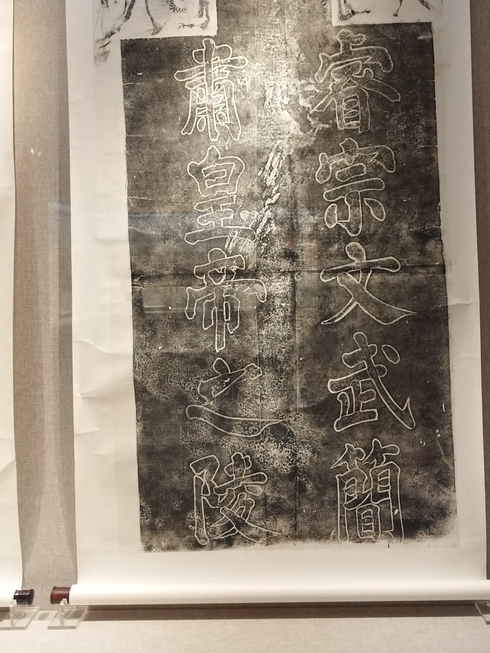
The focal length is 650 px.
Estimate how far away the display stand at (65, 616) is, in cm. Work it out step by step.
Edge pixels: (65, 599), (50, 629)
Physical size: about 9.1 cm
Size in the image = sqrt((65 - 50)^2 + (629 - 599)^2) = 34 px
Distance from the camera = focal length * physical size / size in the image = 650 * 9.1 / 34 = 174.0 cm
